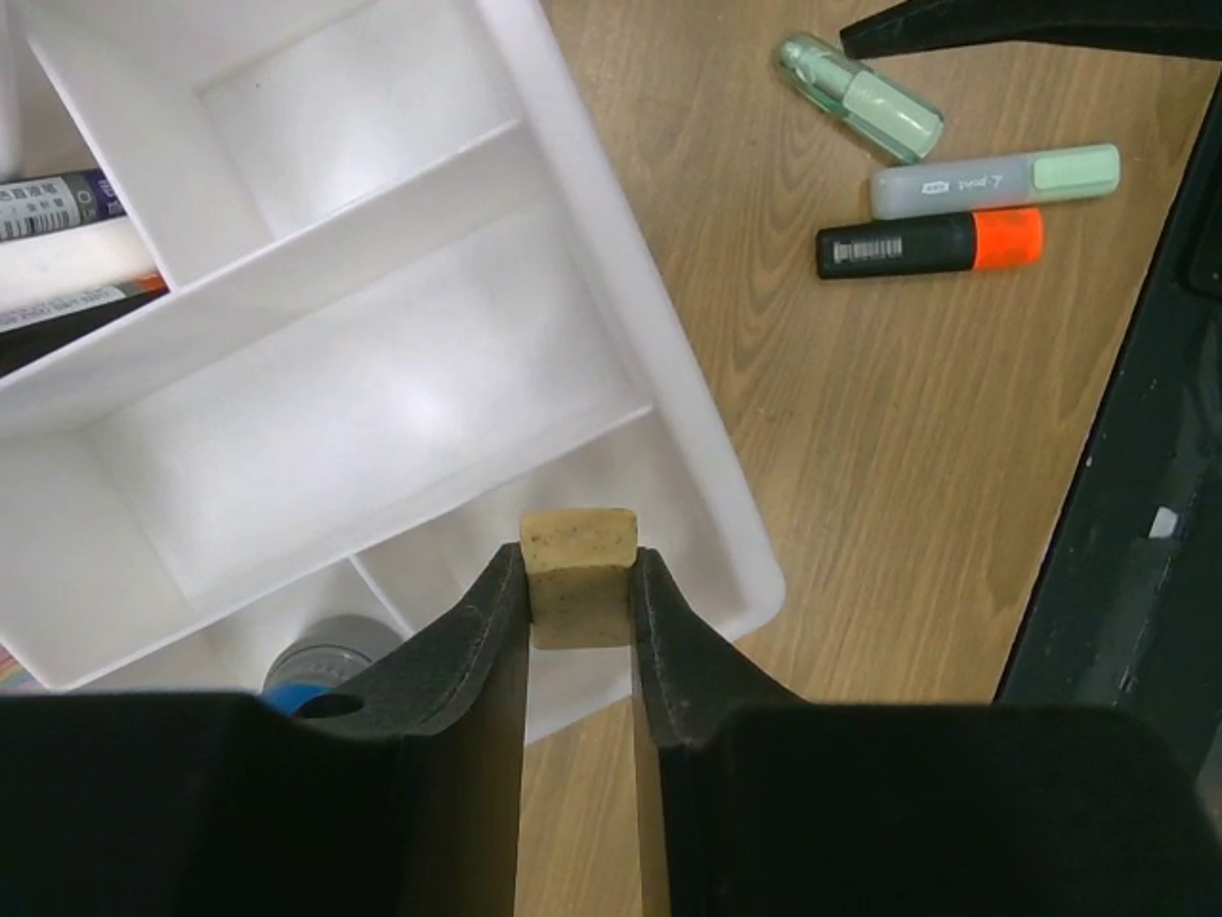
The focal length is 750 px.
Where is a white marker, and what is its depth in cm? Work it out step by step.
Pixel: (1045, 176)
Edges: (871, 196), (1120, 168)
Apparent span = √((1120 − 871)² + (196 − 168)²) = 251 px
Physical span ≈ 11.7 cm
Distance from the camera = focal length × physical span ÷ apparent span = 750 × 11.7 ÷ 251 = 35.0 cm
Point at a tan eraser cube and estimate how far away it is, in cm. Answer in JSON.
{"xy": [579, 553], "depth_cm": 13.3}
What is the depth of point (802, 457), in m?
0.387
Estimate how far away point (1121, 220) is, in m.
0.371
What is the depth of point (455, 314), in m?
0.172
